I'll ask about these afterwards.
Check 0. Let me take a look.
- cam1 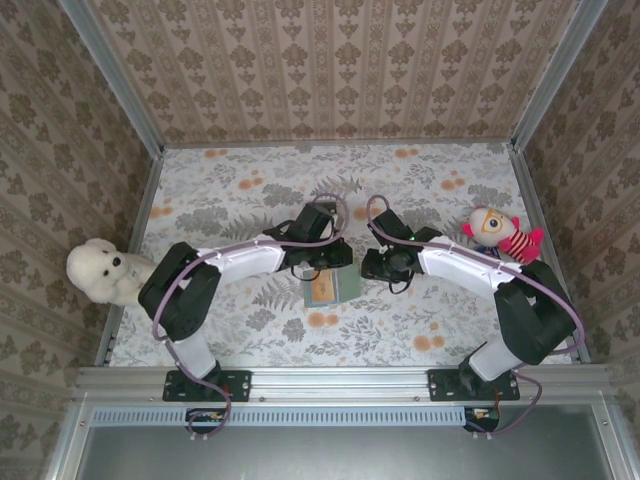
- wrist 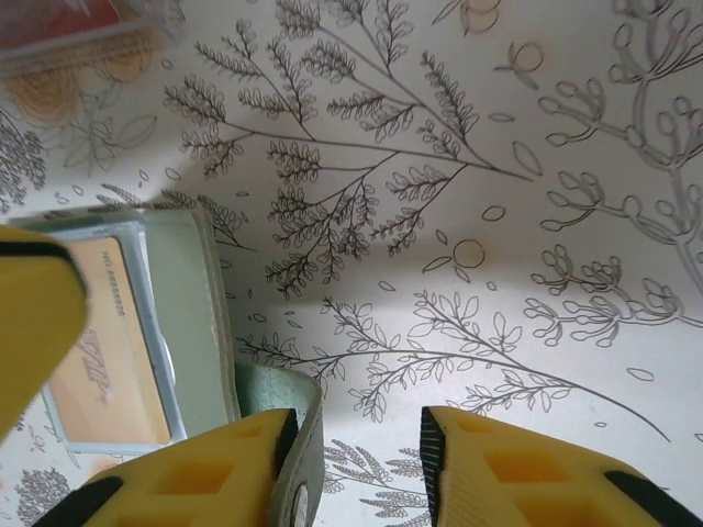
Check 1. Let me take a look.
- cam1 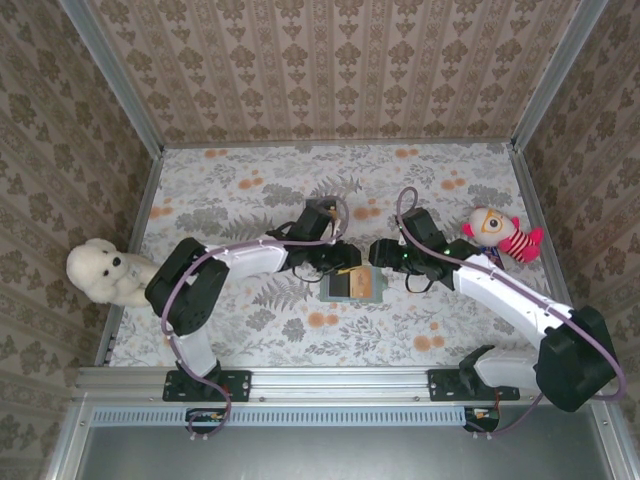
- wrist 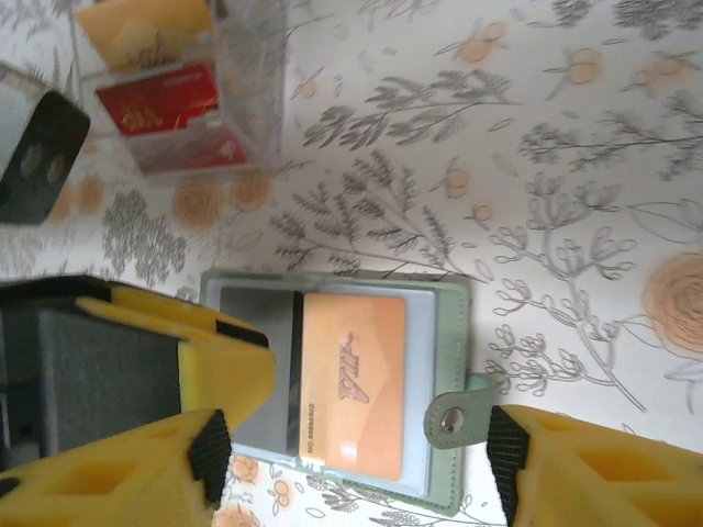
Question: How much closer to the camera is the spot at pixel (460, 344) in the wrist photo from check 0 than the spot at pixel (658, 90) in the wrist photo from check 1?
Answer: 1.2 inches

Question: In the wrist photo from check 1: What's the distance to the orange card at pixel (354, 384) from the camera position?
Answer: 8.3 inches

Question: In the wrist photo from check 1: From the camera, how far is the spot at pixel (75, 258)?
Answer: 12.5 inches

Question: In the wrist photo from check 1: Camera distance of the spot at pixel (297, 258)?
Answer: 9.2 inches

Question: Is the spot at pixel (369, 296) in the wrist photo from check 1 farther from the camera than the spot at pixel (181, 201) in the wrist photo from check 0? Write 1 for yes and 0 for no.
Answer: 1

